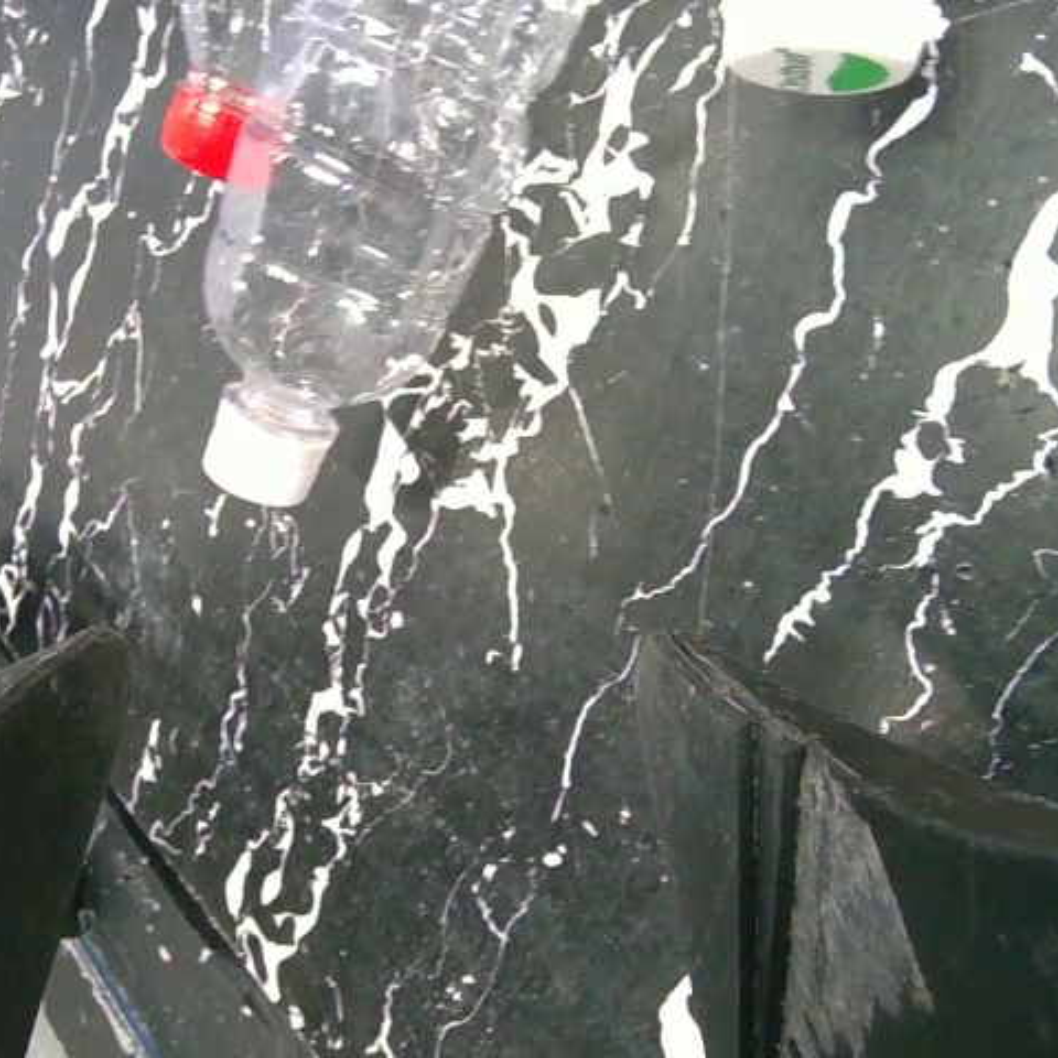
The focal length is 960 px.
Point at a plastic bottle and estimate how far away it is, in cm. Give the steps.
Position in the image: (378, 155)
Edge pixels: (230, 173), (469, 272)
Size in pixels = √((469 - 230)² + (272 - 173)²) = 259 px
Physical size ≈ 6.2 cm
Depth = focal length × physical size / size in pixels = 960 × 6.2 / 259 = 23.0 cm
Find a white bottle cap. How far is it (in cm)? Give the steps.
Position in the image: (261, 461)
Edge pixels: (210, 440), (318, 470)
Size in pixels = √((318 - 210)² + (470 - 440)²) = 112 px
Physical size ≈ 3.0 cm
Depth = focal length × physical size / size in pixels = 960 × 3.0 / 112 = 25.7 cm
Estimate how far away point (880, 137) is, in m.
0.18
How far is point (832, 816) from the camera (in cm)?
8.1
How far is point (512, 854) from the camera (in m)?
0.25
